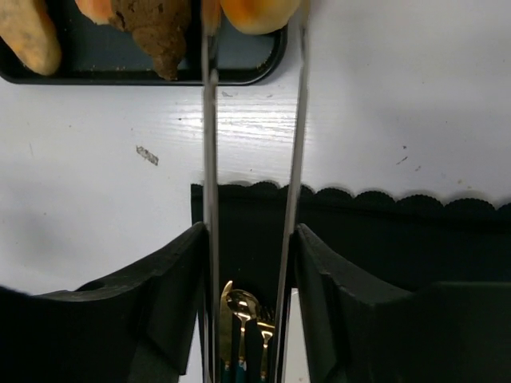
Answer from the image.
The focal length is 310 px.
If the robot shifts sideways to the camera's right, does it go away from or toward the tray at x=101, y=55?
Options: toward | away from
away from
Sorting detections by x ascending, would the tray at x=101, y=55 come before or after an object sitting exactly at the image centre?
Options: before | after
before
